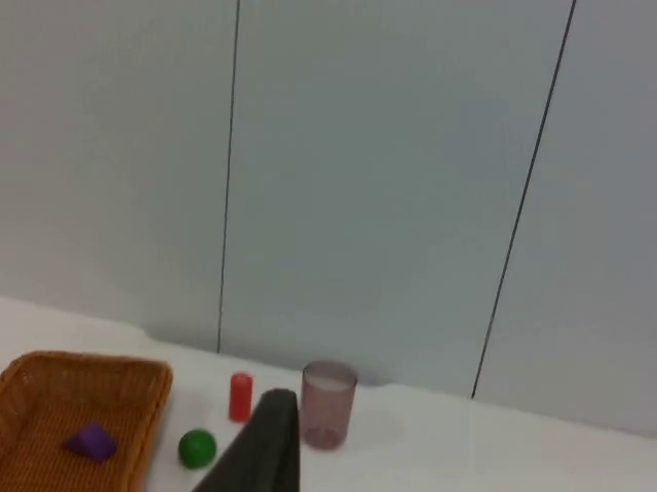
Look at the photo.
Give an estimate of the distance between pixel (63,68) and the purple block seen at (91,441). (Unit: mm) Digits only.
507
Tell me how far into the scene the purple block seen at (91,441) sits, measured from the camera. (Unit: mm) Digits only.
707
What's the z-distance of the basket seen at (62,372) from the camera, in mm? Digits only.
795
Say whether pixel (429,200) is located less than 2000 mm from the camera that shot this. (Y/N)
Y
